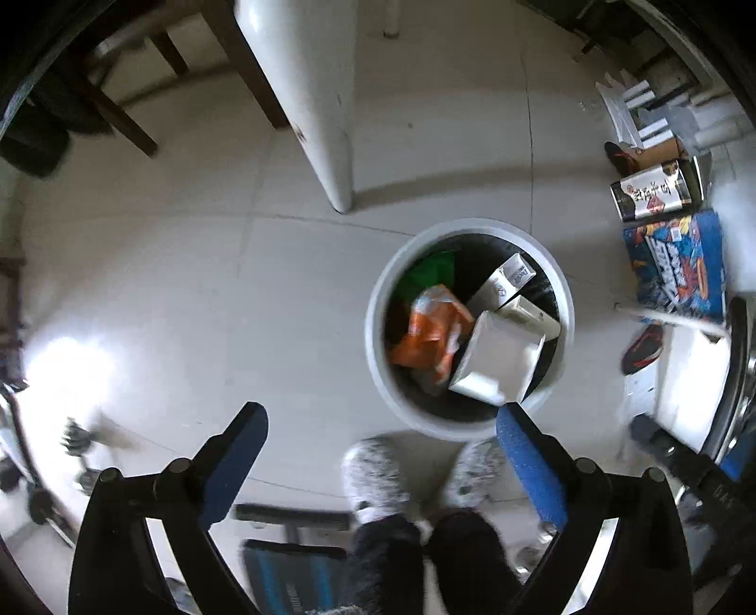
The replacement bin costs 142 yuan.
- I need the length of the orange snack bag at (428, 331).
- Roughly 10.0 cm.
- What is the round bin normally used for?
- It is normally used for holding trash.
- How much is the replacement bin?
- 142 yuan
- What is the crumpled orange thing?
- It looks like a crumpled plastic bag or wrapper.
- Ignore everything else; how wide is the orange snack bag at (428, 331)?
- Looks like 6.6 cm.
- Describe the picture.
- A gripper's two blue-padded fingers reach over a pale tiled floor toward a round bin holding boxes and wrappers, with a person's feet below and clutter on the right.
